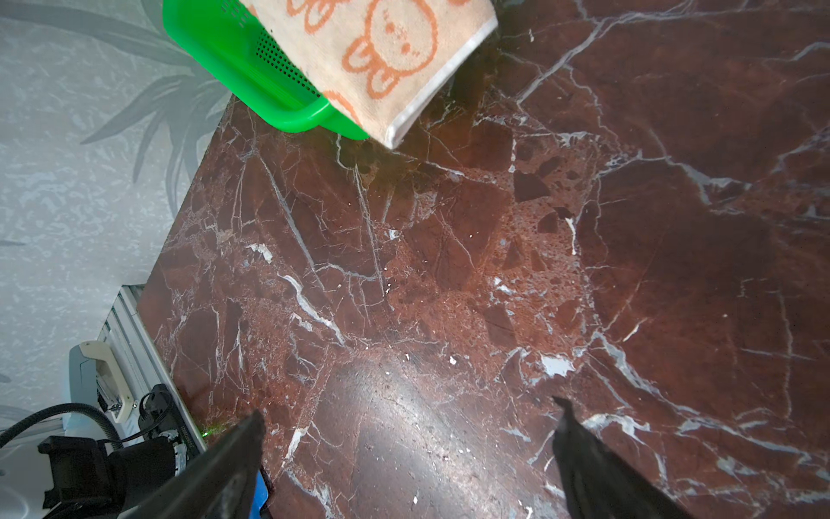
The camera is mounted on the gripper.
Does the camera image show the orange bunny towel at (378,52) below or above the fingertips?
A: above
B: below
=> A
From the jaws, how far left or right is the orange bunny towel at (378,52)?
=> Left by 1.5 cm
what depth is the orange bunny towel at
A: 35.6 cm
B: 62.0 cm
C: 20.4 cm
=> C
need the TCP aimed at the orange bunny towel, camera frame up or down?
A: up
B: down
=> A
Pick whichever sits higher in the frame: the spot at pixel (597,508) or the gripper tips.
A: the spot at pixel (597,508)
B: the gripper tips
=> B
